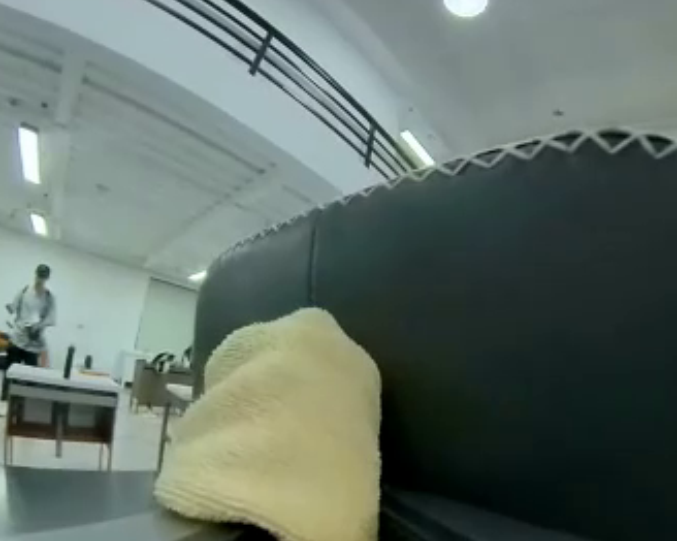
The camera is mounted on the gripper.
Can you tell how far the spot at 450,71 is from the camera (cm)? ~505.2 centimeters.
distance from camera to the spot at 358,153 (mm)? ~3432 millimeters.
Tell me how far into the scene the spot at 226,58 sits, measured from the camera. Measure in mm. ~2128 millimeters.
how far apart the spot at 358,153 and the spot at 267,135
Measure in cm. ~135.1 centimeters.
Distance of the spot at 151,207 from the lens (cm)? ~392.6 centimeters.
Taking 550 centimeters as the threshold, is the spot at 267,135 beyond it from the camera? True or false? False.
